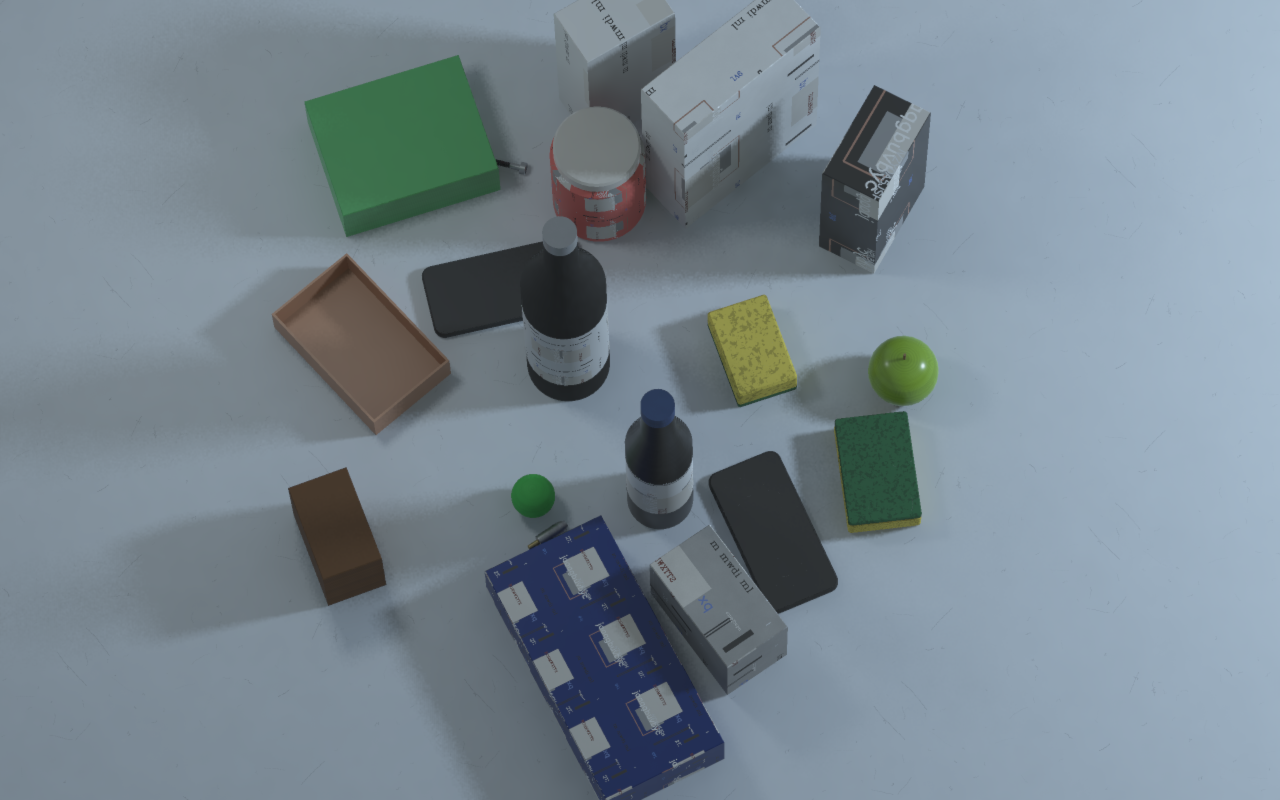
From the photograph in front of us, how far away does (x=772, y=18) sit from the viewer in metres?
4.742

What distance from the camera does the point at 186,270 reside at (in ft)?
16.040

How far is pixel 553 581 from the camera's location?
4.721m

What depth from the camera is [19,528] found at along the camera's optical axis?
4.798 m

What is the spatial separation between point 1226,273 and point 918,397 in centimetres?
31.9

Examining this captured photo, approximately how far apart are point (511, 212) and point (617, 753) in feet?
1.807

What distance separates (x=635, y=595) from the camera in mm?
4715

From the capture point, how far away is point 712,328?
15.855 ft

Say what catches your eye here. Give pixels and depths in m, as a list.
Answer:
- tray (361, 344): 4.856 m

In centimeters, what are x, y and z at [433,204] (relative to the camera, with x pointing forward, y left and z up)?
(489.4, 19.0, 18.0)

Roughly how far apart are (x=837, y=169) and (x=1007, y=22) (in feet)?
1.063

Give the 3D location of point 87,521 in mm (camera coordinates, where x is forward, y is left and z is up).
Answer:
(4800, 499, -110)

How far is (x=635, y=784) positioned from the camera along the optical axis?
15.260 ft

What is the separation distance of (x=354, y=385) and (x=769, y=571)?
0.419m

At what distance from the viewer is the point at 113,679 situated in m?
4.745
